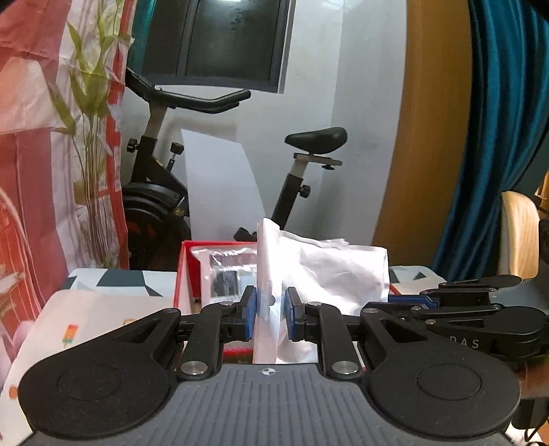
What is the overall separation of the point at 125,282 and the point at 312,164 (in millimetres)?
1063

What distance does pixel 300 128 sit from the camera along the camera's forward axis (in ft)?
3.886

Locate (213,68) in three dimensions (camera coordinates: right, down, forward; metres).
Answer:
(-0.285, -0.838, 1.102)

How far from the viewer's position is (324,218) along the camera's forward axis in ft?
4.203

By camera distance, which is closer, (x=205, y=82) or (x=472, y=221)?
(x=472, y=221)

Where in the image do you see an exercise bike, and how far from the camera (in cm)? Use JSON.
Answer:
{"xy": [154, 192], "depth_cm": 87.5}

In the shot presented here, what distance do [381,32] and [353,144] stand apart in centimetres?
51.8

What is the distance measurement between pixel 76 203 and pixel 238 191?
2.062 ft

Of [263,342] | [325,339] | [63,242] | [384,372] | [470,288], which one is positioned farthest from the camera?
[63,242]

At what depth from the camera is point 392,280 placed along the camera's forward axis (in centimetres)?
60.7

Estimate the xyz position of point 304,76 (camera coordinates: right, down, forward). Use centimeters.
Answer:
(17.4, -75.7, 107.6)

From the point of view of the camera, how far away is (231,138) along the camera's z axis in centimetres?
112.9

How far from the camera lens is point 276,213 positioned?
1.038m

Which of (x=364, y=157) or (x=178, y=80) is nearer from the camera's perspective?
(x=364, y=157)

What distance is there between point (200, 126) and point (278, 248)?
1091 millimetres

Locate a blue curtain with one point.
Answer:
(498, 137)

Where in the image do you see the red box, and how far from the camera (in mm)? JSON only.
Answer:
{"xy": [180, 274], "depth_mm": 316}

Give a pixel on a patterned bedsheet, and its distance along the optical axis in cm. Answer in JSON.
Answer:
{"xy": [103, 309], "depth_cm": 37.8}

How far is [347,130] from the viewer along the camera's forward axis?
1.054m

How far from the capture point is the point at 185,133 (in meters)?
0.870

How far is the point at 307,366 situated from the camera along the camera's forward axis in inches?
2.42
